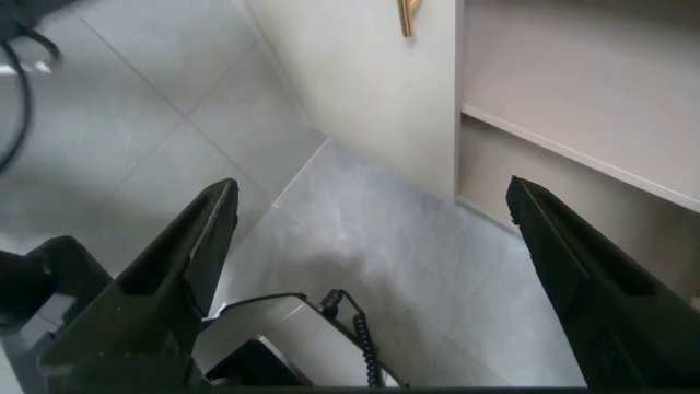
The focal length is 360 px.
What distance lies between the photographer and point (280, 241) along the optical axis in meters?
0.996

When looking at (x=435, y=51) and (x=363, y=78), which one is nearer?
(x=435, y=51)

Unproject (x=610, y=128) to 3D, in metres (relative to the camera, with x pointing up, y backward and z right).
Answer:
(0.076, -0.410, 0.299)

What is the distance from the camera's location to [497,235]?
2.685 feet

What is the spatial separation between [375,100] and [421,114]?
0.302ft

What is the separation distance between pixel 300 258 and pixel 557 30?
2.411 feet

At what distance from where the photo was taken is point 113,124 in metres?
0.622

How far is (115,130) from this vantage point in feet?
2.069

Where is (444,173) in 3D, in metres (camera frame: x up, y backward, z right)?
(0.038, -0.638, 0.170)

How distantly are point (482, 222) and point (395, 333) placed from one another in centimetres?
32.3

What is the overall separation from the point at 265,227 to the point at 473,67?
0.720m

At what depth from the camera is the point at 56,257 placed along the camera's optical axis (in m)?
0.496

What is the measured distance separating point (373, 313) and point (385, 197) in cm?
28.6

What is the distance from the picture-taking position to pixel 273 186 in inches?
39.72

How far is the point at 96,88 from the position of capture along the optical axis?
57.4 centimetres

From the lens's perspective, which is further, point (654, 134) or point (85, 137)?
point (85, 137)

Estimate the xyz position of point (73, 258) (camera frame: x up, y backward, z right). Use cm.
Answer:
(-8.8, -50.2, -38.0)

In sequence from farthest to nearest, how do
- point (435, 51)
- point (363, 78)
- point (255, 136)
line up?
point (255, 136), point (363, 78), point (435, 51)

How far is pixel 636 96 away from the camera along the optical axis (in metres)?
0.419

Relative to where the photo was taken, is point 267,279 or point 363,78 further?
point 267,279

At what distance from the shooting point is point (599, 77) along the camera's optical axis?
0.443 metres

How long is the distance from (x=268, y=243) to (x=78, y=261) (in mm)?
530

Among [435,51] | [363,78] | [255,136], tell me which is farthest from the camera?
[255,136]
